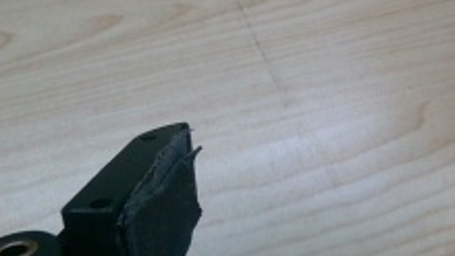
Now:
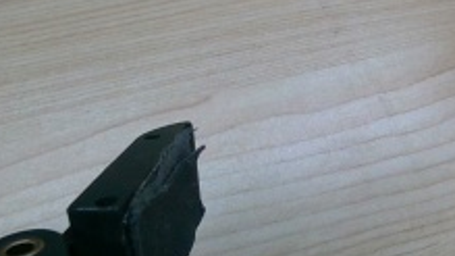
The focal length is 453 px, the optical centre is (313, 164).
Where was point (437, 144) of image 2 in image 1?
[379, 213]
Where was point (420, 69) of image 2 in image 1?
[366, 139]
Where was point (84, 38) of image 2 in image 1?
[43, 117]
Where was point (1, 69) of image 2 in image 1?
out of view
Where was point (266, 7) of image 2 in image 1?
[221, 81]
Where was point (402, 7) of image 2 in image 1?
[350, 78]
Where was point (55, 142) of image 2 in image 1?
[10, 223]
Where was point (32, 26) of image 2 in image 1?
out of view
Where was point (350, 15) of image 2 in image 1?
[300, 87]
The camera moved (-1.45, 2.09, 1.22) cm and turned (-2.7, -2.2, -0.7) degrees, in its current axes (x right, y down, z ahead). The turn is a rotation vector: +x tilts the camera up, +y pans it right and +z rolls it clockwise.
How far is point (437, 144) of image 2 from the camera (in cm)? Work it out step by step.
In image 1: (379, 213)
Lens distortion: small
With the camera's turn undone = (379, 213) rotated by (2.7, 2.2, 0.7) degrees = (396, 193)
Shift in y = 193 − 144 = 49 px
Pixels from centre = 193 − 164 = 29 px
Depth = (focal length × move down − pixels from centre × move ahead) ÷ shift = (453 × 2.09 − 29 × 1.22) ÷ 49 = (946.77 − 35.38) ÷ 49 = 911.39 ÷ 49 = 18.6 cm
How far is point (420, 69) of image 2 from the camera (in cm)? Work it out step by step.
In image 1: (366, 139)
Lens distortion: small
With the camera's turn undone = (366, 139) rotated by (2.7, 2.2, 0.7) degrees = (384, 118)
Shift in y = 118 − 69 = 49 px
Pixels from centre = 118 − 164 = -46 px
Depth = (focal length × move down − pixels from centre × move ahead) ÷ shift = (453 × 2.09 − (-46) × 1.22) ÷ 49 = (946.77 − (-56.12)) ÷ 49 = 1002.89 ÷ 49 = 20.5 cm
